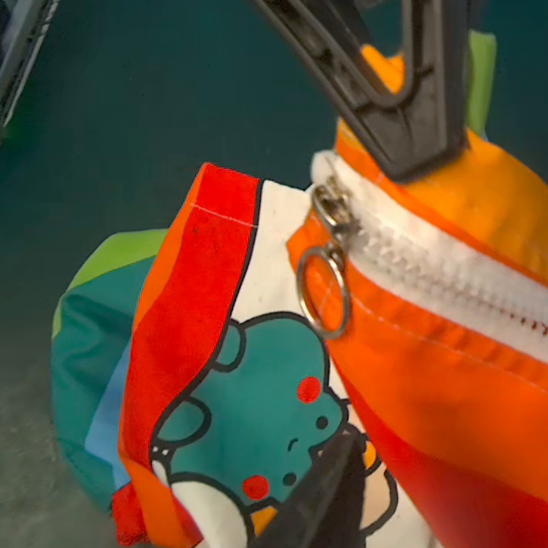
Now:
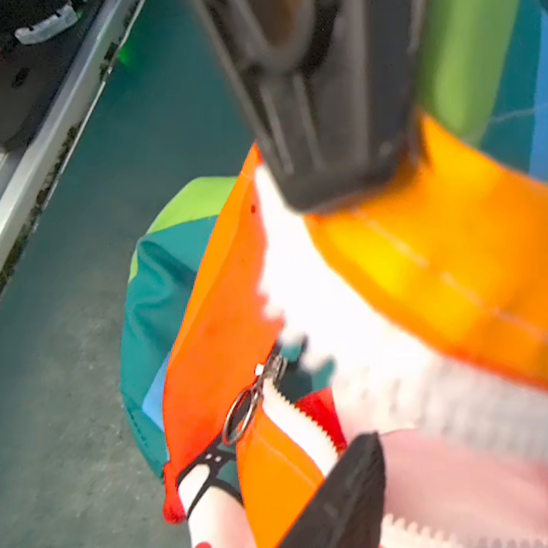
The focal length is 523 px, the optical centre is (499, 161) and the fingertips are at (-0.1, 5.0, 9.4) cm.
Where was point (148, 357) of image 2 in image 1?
[84, 402]
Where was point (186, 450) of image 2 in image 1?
[141, 471]
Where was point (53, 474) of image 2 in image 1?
out of view
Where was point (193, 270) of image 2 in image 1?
[128, 311]
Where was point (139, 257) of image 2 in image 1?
[63, 312]
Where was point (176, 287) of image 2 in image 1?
[105, 335]
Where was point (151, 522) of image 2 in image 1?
out of view
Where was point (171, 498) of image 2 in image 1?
[125, 523]
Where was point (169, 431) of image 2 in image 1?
[122, 457]
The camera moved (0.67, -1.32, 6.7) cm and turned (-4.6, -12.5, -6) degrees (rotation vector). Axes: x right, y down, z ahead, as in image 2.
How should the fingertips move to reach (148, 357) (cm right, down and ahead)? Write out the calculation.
Same point in image 1: (84, 402)
Lens distortion: small
Without the rotation = (84, 402) rotated by (4.6, 12.5, 6) degrees = (236, 293)
Shift in x = 236 - 148 = 88 px
Pixels from centre = 236 - 499 = -263 px
Depth = (focal length * move right - pixels from centre * move ahead) / shift = (523 * 0.67 - (-263) * 6.7) / 88 = (350.41 - (-1762.1)) / 88 = 2112.51 / 88 = 24.0 cm
Right of the camera ~ -16.2 cm
Down from the camera ~ 8.5 cm
From the fingertips = (right, down, depth) - fingertips = (-16.2, 8.5, 24.0) - (-0.1, 5.0, 9.4) = (-16.1, 3.5, 14.6) cm
Is that point where the fingertips would close? no
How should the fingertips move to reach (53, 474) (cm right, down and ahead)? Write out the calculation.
Same point in image 1: out of view, so can't triangulate
Depth by eye ~ 23.4 cm
Right of the camera ~ -20.1 cm
Down from the camera ~ 13.2 cm
From the fingertips = (right, down, depth) - fingertips = (-20.1, 13.2, 23.4) - (-0.1, 5.0, 9.4) = (-20.0, 8.2, 14.0) cm
Is that point where the fingertips would close? no
